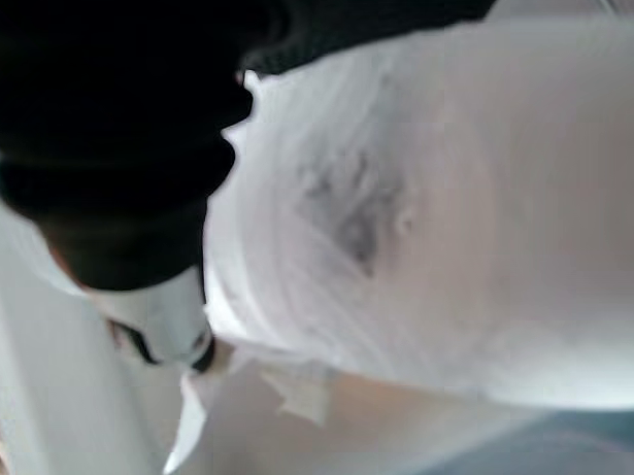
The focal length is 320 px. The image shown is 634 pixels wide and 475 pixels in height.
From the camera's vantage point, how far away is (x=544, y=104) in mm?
118

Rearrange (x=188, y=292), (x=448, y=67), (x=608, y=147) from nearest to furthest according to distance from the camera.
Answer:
(x=188, y=292)
(x=608, y=147)
(x=448, y=67)

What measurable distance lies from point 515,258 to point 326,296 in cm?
7.2

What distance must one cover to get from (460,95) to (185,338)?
131 mm

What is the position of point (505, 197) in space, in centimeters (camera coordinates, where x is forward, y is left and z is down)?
(11.9, -6.5, -1.4)

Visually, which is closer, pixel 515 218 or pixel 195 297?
pixel 195 297

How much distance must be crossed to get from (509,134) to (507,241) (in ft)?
0.123

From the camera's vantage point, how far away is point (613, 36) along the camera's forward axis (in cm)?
12.4

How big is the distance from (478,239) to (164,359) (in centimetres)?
11.6

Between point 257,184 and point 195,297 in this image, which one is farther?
point 257,184

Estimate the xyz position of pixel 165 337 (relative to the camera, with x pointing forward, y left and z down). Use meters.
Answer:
(0.095, 0.046, 0.030)

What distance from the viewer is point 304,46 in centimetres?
6.7

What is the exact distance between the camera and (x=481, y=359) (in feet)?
0.416

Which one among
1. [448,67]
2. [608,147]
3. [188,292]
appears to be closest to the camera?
[188,292]

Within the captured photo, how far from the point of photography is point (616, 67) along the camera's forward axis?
0.116 metres

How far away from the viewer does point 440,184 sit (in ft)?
0.416

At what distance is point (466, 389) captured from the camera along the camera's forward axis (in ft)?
0.438

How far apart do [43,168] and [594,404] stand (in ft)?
0.609

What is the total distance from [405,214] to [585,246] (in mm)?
57

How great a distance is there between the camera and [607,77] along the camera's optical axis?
0.115 meters

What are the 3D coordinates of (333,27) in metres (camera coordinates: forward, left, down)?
(0.068, -0.003, -0.042)

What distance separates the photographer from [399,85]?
0.442 feet

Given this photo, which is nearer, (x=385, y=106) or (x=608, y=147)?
(x=608, y=147)
